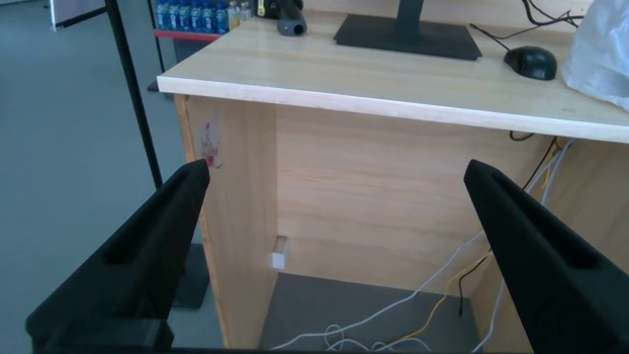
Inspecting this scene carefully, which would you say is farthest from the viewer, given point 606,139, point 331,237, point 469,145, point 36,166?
point 36,166

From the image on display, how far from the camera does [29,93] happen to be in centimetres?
214.5

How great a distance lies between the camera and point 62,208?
1500 millimetres

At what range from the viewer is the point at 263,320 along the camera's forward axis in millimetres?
1004

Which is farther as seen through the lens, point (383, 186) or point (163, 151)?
point (163, 151)

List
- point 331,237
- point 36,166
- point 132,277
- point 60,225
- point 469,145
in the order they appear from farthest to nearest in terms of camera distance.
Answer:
point 36,166 → point 60,225 → point 331,237 → point 469,145 → point 132,277

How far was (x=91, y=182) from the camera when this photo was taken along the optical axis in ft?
5.296

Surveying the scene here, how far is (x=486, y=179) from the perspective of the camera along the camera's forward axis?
0.381 feet

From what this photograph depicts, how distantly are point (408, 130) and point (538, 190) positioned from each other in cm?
36.6

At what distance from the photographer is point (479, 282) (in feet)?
3.437

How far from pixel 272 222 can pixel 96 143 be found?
1445 mm

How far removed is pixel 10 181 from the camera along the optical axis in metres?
1.614

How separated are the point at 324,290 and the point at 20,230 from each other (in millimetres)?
1375

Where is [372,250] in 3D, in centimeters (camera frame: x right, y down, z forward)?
(17.7, 23.5, 104.1)

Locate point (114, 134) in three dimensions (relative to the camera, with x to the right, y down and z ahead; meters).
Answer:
(-1.164, -0.247, 1.866)

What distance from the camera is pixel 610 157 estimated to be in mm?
637

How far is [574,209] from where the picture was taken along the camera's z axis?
71.0 cm

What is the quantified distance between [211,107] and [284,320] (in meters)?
0.793

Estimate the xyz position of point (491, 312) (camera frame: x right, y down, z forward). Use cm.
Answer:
(52.5, 40.4, 97.1)

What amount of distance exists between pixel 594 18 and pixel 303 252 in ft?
2.939

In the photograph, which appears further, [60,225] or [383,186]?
[60,225]

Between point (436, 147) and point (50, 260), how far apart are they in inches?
60.03

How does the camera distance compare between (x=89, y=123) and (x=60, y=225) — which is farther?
(x=89, y=123)
